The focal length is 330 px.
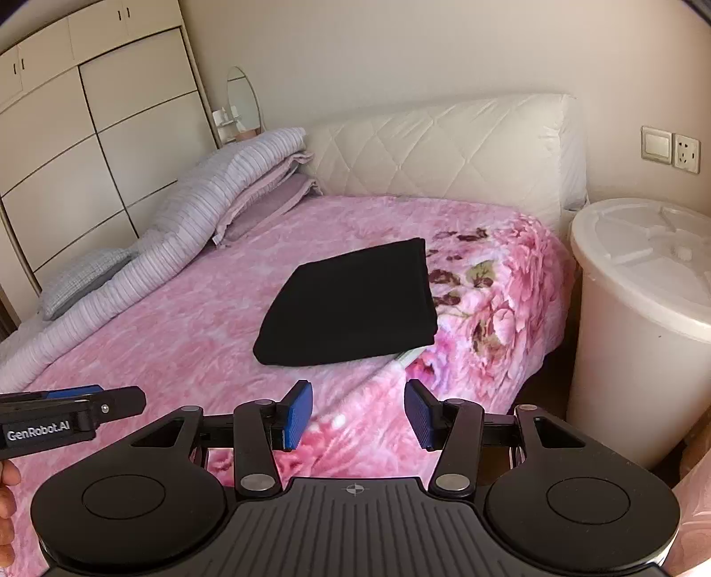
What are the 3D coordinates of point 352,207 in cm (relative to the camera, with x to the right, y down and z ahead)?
(0.0, -30.4, 98.4)

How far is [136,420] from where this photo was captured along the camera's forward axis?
413 mm

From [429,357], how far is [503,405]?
0.275m

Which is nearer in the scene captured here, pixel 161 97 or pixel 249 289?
pixel 249 289

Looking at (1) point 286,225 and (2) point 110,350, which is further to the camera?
(1) point 286,225

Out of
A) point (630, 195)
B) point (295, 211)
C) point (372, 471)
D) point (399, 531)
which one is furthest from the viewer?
point (295, 211)

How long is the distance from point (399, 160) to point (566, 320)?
63.4 centimetres

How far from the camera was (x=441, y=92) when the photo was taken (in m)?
0.846

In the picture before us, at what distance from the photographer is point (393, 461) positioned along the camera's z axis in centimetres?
42.7

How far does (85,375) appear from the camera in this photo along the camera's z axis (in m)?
0.607

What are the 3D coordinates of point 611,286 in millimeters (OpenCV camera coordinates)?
(361, -29, 363)

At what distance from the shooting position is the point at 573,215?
0.616 m

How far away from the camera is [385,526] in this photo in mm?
46

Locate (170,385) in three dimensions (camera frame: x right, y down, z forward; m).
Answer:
(-0.302, 0.130, 0.486)

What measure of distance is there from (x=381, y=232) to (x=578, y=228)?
0.429 metres

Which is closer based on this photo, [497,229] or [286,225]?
[497,229]

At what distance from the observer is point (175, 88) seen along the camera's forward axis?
6.086 ft

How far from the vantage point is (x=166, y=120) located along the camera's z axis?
6.304 feet

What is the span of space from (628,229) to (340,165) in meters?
0.902

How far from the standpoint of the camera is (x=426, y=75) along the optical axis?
847 millimetres

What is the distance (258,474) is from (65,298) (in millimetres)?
1188

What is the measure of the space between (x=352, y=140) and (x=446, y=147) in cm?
37.5

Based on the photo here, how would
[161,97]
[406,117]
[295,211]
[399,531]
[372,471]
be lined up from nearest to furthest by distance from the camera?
[399,531] < [372,471] < [406,117] < [295,211] < [161,97]
